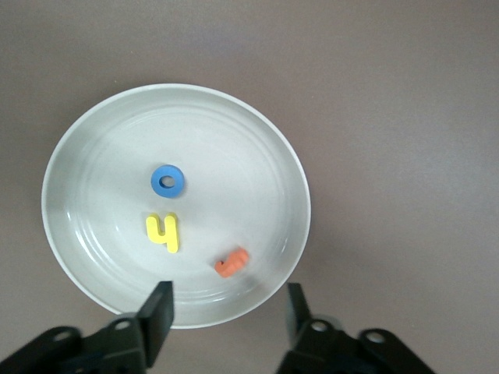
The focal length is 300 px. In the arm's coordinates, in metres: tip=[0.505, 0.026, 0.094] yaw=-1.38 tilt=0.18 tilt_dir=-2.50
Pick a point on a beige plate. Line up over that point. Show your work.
Beige plate: pixel (93, 140)
Spot straight below the gripper: (228, 228)
Gap right in the picture ≈ -0.095 m
Gap up in the picture ≈ 0.077 m
Picture right, in the arm's axes = (cos(yaw), sin(yaw)) = (cos(-1.38), sin(-1.38)) = (0.190, -0.982)
Picture up, in the arm's axes = (-sin(yaw), cos(yaw)) = (0.982, 0.190)
Move = gap right * picture right + gap up * picture up = -0.095 * (0.190, -0.982) + 0.077 * (0.982, 0.190) = (0.058, 0.108) m
Goal = tip + move = (0.505, 0.026) + (0.058, 0.108) = (0.563, 0.134) m
Distance to move = sqrt(0.058^2 + 0.108^2) = 0.123 m
Already lined up (within 0.02 m)? 0.123 >= 0.02, so no
